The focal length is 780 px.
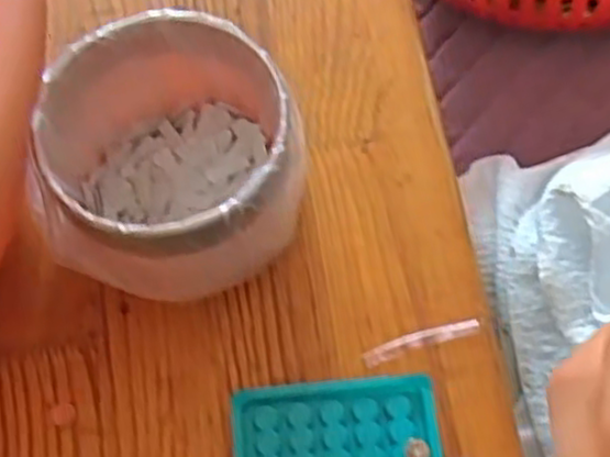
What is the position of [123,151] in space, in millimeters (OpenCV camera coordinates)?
(-98, -42, 421)

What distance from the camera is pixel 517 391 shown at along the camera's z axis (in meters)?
0.419

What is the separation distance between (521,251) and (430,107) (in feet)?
0.320

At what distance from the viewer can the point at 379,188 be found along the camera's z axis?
0.427 m

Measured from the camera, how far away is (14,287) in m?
0.400

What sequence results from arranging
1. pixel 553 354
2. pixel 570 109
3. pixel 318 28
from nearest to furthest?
pixel 553 354, pixel 318 28, pixel 570 109

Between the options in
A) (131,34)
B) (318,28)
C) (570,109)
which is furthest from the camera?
(570,109)

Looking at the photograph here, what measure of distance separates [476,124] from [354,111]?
0.148 m

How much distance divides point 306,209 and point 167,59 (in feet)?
0.343

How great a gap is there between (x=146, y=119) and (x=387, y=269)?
15.2cm

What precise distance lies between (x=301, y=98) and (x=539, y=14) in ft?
0.603

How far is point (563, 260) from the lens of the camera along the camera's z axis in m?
0.399

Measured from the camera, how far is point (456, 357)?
0.385m

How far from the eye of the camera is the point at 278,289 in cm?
40.4

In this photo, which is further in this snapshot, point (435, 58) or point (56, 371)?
point (435, 58)

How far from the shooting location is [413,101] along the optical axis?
45.6cm

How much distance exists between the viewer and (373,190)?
1.395 feet

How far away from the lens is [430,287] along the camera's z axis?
15.88 inches

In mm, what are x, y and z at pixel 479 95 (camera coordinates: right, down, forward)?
(123, -94, 569)

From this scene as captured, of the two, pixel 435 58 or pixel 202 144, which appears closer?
pixel 202 144

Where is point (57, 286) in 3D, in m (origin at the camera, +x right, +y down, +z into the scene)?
(-0.129, 0.030, 0.400)

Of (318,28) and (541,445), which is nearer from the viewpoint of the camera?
(541,445)
